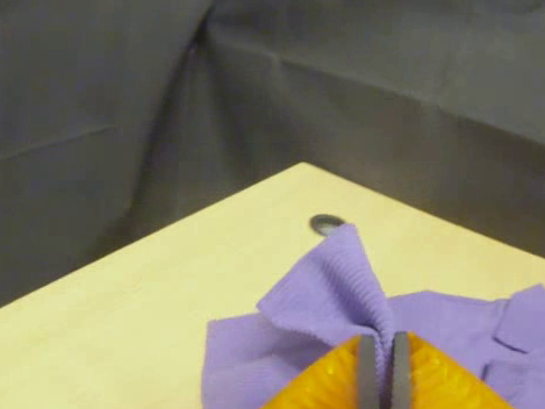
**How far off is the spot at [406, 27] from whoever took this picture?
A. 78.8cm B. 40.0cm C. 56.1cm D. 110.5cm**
C

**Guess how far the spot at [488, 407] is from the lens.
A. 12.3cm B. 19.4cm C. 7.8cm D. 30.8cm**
C

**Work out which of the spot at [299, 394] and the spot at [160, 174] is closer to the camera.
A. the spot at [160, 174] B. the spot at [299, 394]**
B

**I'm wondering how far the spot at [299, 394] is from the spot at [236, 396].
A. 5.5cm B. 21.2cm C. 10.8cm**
B

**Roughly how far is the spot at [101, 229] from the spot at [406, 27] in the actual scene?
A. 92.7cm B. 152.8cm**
A

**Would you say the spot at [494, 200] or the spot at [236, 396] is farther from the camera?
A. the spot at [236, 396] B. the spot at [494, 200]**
B

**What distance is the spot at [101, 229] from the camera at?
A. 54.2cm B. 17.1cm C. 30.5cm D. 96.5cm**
D

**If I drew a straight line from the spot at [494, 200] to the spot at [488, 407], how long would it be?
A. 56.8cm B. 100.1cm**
A

